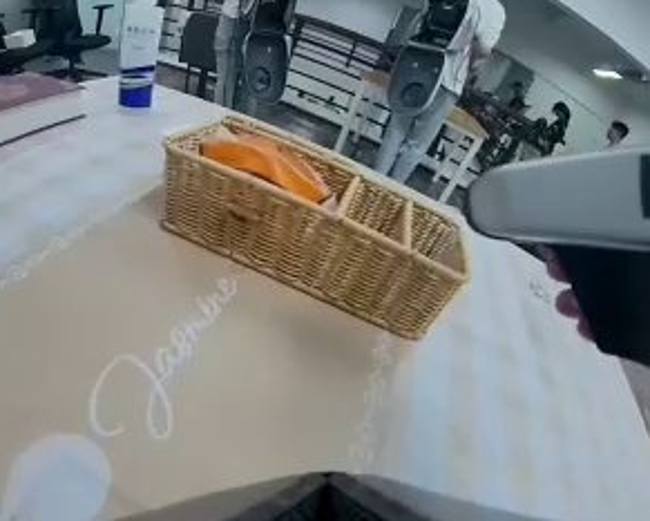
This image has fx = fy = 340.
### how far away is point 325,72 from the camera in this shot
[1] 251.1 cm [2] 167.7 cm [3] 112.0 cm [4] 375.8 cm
[4] 375.8 cm

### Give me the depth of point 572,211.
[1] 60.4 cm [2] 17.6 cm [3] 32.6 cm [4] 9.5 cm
[4] 9.5 cm

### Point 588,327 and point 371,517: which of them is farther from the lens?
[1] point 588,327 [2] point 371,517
[1] point 588,327

